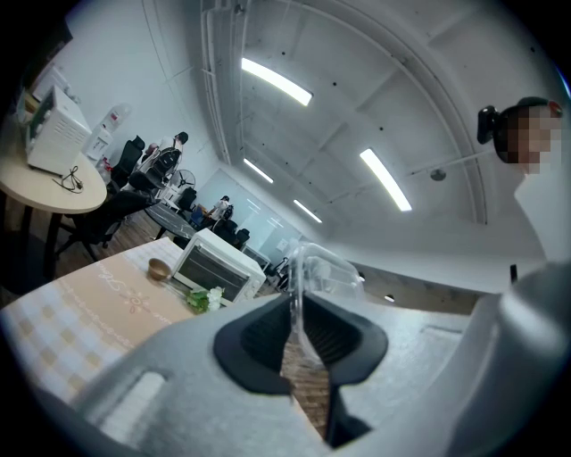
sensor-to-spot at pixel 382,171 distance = 1.58 metres
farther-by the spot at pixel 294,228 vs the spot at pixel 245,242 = 0.91 metres
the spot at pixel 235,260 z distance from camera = 0.63 metres
